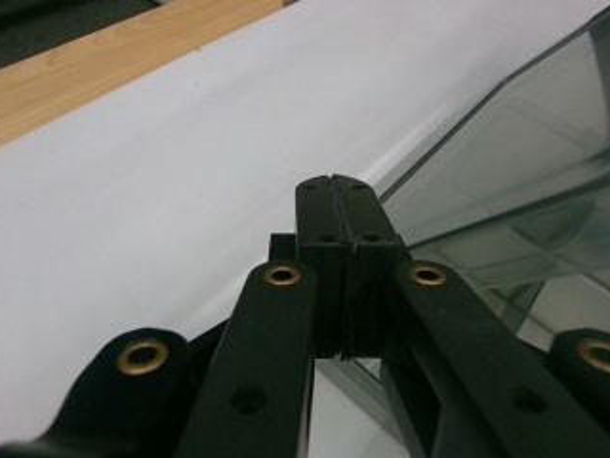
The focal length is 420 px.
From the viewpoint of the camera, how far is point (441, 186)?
0.257m

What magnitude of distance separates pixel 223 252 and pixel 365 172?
0.103 meters

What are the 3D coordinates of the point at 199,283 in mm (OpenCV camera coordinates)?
(-52, 27, 205)

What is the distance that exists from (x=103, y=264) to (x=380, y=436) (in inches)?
5.99

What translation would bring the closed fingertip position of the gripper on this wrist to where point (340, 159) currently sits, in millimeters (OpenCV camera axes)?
(19, -40, 158)

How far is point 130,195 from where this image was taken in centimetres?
23.1

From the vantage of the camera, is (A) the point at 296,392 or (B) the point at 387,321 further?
(B) the point at 387,321

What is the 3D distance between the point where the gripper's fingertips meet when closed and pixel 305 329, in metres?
0.048

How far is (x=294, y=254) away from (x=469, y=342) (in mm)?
45

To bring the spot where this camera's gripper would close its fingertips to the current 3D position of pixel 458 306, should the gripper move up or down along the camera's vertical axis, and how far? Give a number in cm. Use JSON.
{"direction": "down", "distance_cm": 1.8}

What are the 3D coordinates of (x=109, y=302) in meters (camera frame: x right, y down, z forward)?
(-0.092, 0.035, 0.194)

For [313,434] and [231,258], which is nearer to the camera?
[313,434]

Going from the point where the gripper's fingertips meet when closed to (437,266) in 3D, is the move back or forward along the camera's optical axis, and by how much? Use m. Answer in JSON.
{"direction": "back", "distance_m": 0.025}

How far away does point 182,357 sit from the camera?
0.062 m

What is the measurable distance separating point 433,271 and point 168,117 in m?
0.237

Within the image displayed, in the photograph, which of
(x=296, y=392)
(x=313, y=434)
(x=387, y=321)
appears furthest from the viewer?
(x=313, y=434)

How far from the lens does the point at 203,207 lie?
0.762ft

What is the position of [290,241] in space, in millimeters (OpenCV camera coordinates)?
(-3, 3, 99)

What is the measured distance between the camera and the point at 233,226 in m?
0.227

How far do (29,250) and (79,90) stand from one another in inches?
5.99

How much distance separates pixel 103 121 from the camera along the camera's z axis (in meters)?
0.262

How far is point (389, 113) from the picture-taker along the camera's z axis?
298 mm

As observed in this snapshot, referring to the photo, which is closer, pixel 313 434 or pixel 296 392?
pixel 296 392

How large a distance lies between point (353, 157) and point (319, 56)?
0.370 feet

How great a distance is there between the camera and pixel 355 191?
0.371 feet

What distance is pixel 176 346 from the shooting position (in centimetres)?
6.4

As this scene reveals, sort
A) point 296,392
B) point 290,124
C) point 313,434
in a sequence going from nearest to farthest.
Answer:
point 296,392
point 313,434
point 290,124
